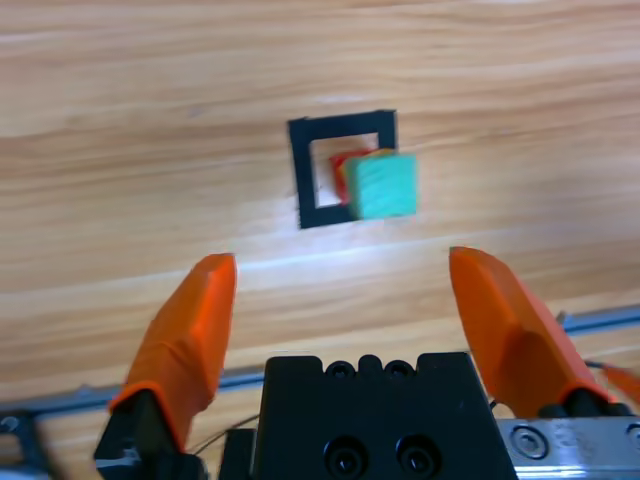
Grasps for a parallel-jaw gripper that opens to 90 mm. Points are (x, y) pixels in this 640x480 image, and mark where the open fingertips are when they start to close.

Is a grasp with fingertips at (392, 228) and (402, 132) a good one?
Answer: Yes

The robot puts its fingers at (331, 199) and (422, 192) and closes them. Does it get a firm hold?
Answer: Yes

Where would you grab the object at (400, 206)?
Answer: [[344, 221], [408, 143]]

